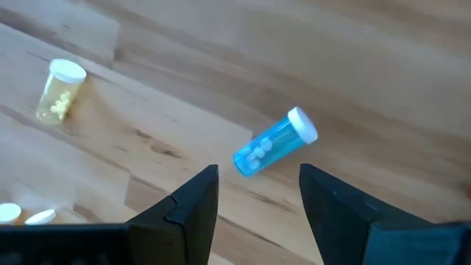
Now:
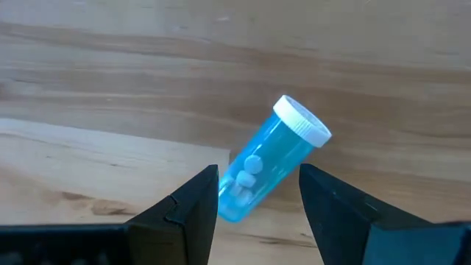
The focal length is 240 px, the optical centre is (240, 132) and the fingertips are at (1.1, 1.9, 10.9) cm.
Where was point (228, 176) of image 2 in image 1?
[248, 147]
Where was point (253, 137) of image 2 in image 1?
[269, 127]
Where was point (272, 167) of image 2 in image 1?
[276, 147]
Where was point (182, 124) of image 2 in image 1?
[225, 104]
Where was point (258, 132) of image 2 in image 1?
[273, 125]
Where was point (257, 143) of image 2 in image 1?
[271, 132]
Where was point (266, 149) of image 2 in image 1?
[276, 137]
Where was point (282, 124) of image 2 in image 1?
[290, 125]
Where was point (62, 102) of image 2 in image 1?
[155, 72]
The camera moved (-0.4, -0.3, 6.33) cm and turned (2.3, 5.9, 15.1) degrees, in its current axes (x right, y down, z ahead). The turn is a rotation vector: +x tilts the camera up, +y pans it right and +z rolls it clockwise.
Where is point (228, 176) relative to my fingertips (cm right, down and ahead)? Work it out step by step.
Match in image 1: (248, 147)
Lens distortion: small
With the camera's turn undone = (248, 147) rotated by (-2.3, -5.9, -15.1) degrees = (228, 157)
Parallax in y = 157 − 176 = -19 px
Pixels from centre = 157 − 132 = 25 px
Depth = (focal length × move down − pixels from centre × move ahead) / parallax = (240 × (-0.3) − 25 × 6.33) / (-19) = (-72 − 158.25) / (-19) = -230.25 / (-19) = 12.1 cm
Right of the camera = (x − centre x) × depth / focal length = (228 − 240) × 12.1 / 240 = -0.6 cm
Down from the camera = (y − centre y) × depth / focal length = (176 − 132) × 12.1 / 240 = 2.2 cm
From the fingertips = (right, down, depth) − fingertips = (-0.6, 2.2, 12.1) − (1.1, 1.9, 10.9) = (-1.7, 0.3, 1.2) cm
Between the fingers? maybe
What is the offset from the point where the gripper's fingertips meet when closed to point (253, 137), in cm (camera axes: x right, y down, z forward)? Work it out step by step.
Match in image 1: (269, 127)
Lens distortion: small
With the camera's turn undone = (269, 127) rotated by (-2.3, -5.9, -15.1) degrees = (243, 132)
Parallax in x = 243 − 253 = -10 px
Pixels from centre = 243 − 240 = 3 px
Depth = (focal length × move right − pixels from centre × move ahead) / parallax = (240 × (-0.4) − 3 × 6.33) / (-10) = (-96 − 18.99) / (-10) = -114.99 / (-10) = 11.5 cm
Right of the camera = (x − centre x) × depth / focal length = (253 − 240) × 11.5 / 240 = 0.6 cm
Down from the camera = (y − centre y) × depth / focal length = (137 − 132) × 11.5 / 240 = 0.2 cm
From the fingertips = (right, down, depth) − fingertips = (0.6, 0.2, 11.5) − (1.1, 1.9, 10.9) = (-0.5, -1.7, 0.6) cm
Between the fingers? maybe
